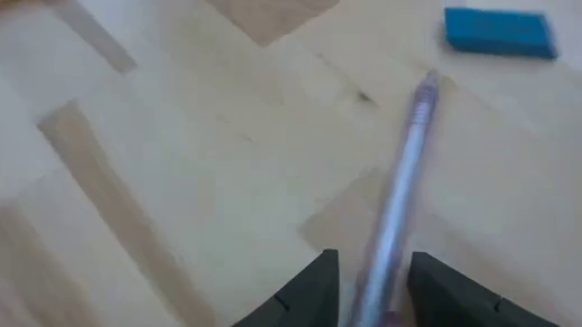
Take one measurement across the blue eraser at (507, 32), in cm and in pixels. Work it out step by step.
Real size ≈ 4.3 cm
Endpoints: (446, 28), (552, 36)
Size in the image = √((552 − 446)² + (36 − 28)²) = 106 px
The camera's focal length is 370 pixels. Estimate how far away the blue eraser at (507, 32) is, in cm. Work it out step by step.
Distance = focal length × real size / size in the image = 370 × 4.3 / 106 = 15.0 cm
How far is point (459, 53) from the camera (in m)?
0.143
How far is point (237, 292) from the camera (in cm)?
10.0
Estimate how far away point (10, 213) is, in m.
0.107
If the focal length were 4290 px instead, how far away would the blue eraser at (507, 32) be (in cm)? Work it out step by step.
Distance = focal length × real size / size in the image = 4290 × 4.3 / 106 = 174.0 cm
